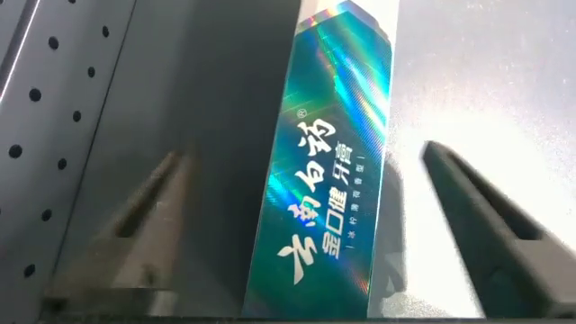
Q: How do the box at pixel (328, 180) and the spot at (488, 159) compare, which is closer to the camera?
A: Looks like the box at pixel (328, 180).
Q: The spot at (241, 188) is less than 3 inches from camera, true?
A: nope
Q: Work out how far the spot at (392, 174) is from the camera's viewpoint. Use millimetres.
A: It's about 141 millimetres away.
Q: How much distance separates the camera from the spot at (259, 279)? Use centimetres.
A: Close to 9.2 centimetres.
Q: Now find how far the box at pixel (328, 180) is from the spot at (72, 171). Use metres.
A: Just about 0.129 metres.
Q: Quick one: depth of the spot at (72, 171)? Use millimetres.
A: Roughly 145 millimetres.
